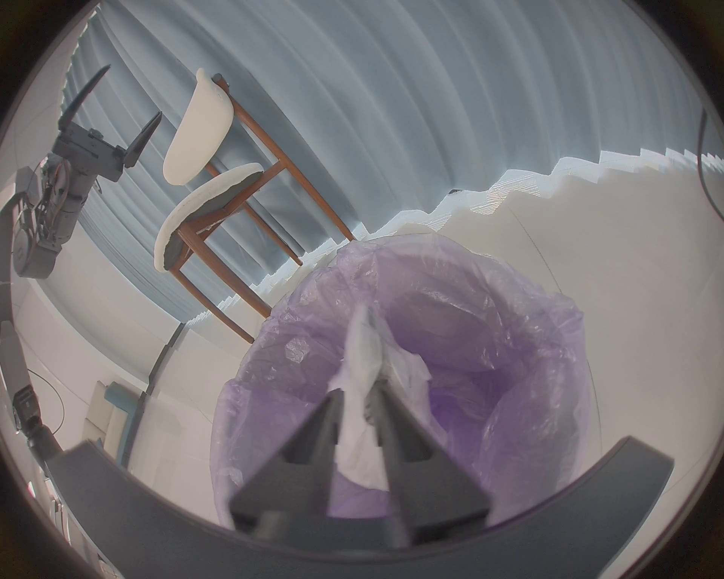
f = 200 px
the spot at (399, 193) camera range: 587 millimetres.
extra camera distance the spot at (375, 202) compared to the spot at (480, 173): 193 millimetres.
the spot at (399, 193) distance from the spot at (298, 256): 553 millimetres.
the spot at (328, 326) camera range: 172 millimetres.
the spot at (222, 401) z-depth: 130 millimetres.
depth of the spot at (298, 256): 906 millimetres.
